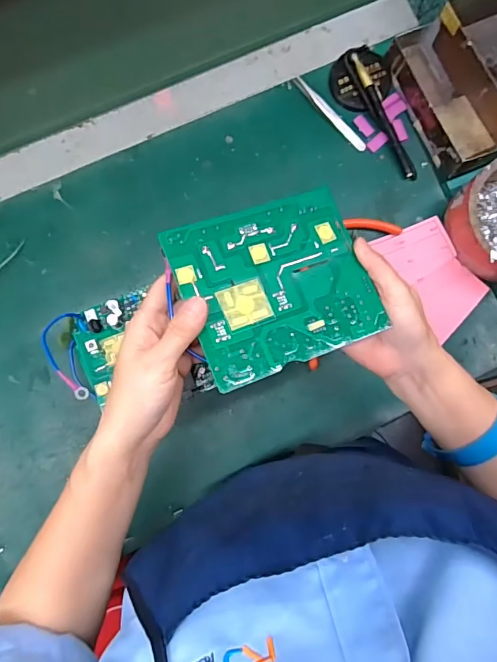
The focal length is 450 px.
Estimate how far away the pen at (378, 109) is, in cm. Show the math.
Opposite edges: (349, 55), (416, 178)
Physical span across the view: about 15.7 cm
Span in the image = sqrt((416 - 349)^2 + (178 - 55)^2) = 140 px
Distance from the camera = focal length * physical span / span in the image = 450 * 15.7 / 140 = 50.5 cm
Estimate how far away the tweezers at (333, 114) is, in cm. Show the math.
Opposite edges: (295, 78), (364, 150)
Physical span across the view: about 11.3 cm
Span in the image = sqrt((364 - 295)^2 + (150 - 78)^2) = 100 px
Distance from the camera = focal length * physical span / span in the image = 450 * 11.3 / 100 = 50.9 cm
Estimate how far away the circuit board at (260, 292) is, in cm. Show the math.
Opposite edges: (178, 298), (347, 231)
Physical span across the view: about 12.5 cm
Span in the image = sqrt((347 - 178)^2 + (298 - 231)^2) = 182 px
Distance from the camera = focal length * physical span / span in the image = 450 * 12.5 / 182 = 30.9 cm
